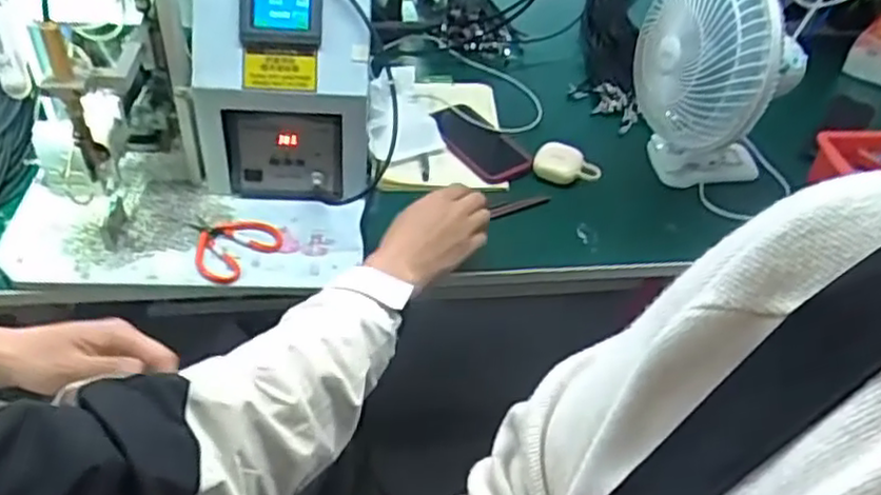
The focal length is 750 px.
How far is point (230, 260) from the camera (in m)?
0.831
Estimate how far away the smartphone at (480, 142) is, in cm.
99.0
